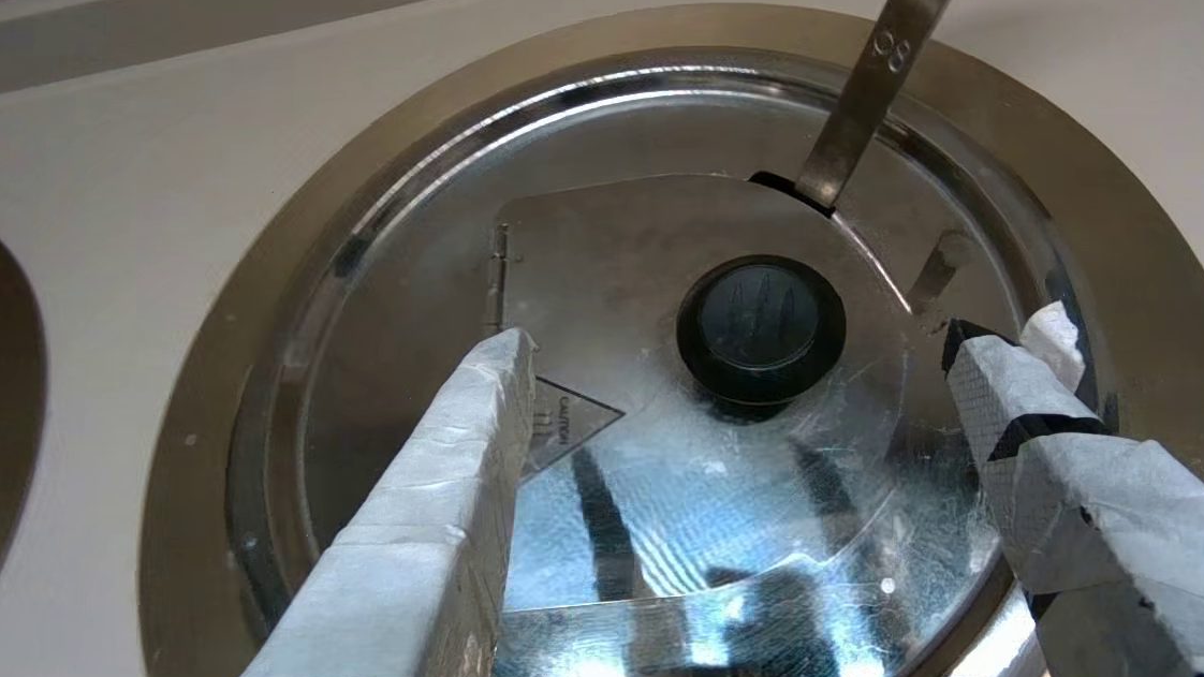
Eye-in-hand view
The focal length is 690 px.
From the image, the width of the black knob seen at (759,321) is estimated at 1.7 inches.
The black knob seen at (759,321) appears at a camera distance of 7.1 inches.
